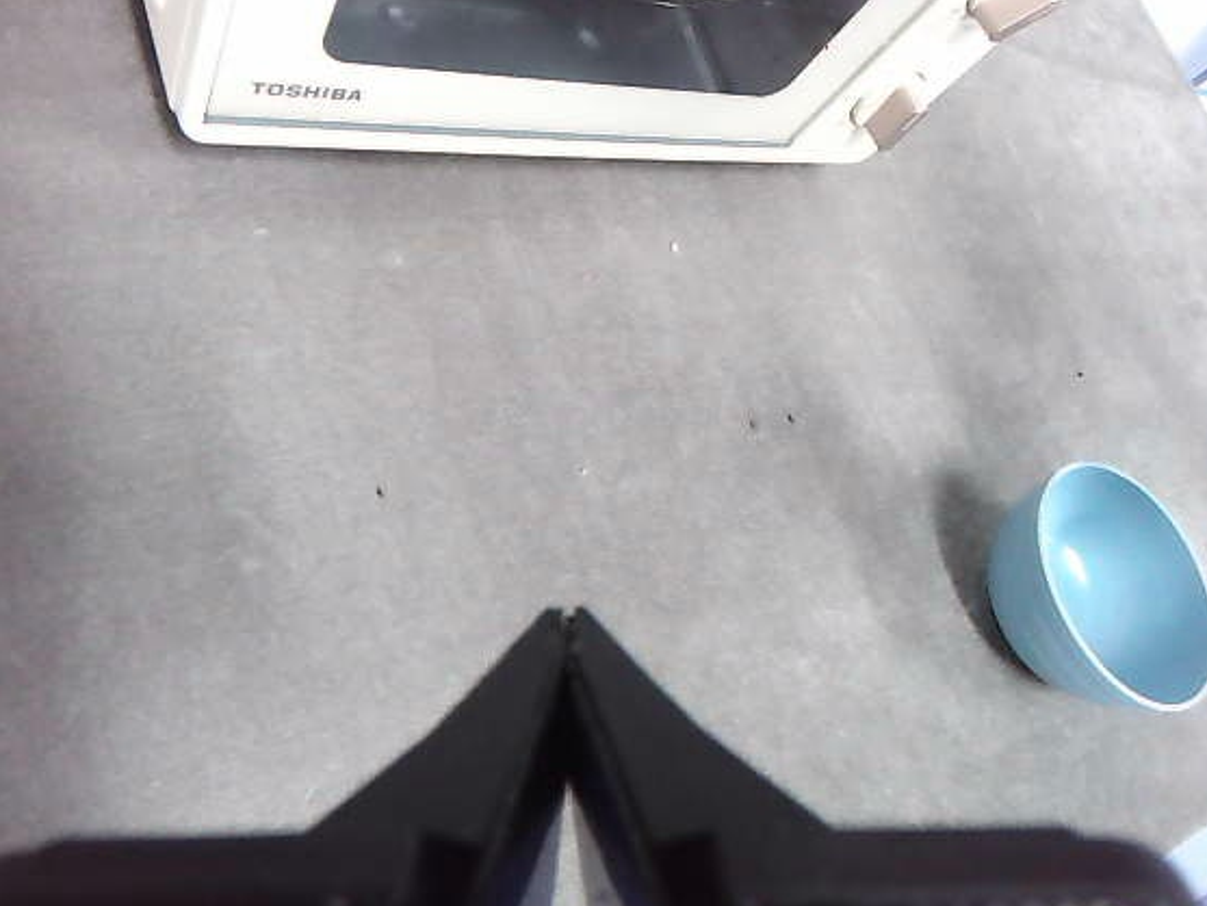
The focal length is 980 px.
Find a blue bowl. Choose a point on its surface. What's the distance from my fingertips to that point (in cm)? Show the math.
Where the fingertips would meet: pixel (572, 680), depth ≈ 12.3 cm
Blue bowl: pixel (1099, 592), depth ≈ 51.3 cm
Ahead = object depth - fingertip depth = 51.3 - 12.3 = 39.0 cm
Right of the fingertips ≈ 27.6 cm
Down from the fingertips ≈ 4.8 cm
Distance = √(ahead² + right² + down²) = √(39.0² + 27.6² + 4.8²) = 48.0 cm
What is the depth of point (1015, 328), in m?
0.597
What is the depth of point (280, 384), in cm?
36.7
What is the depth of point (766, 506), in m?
0.452
